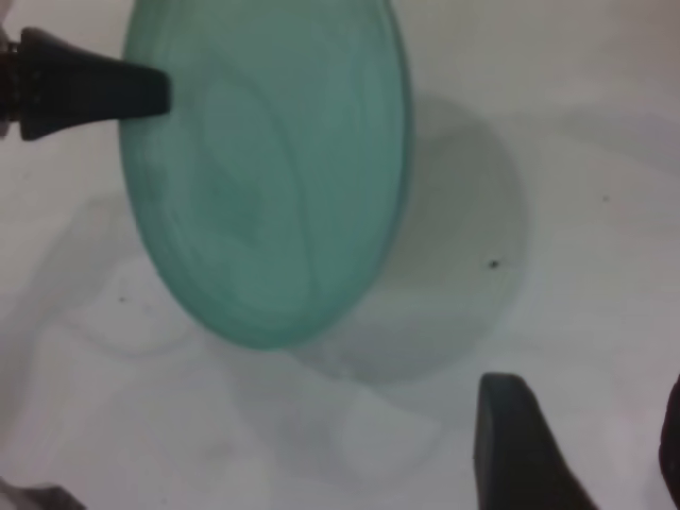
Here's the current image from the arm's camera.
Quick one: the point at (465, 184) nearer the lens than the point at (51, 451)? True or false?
True.
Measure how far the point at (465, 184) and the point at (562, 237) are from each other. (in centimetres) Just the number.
6.4
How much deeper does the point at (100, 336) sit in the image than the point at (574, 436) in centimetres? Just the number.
18.1
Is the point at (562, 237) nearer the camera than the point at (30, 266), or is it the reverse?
point at (562, 237)
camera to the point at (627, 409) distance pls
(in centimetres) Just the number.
28.7
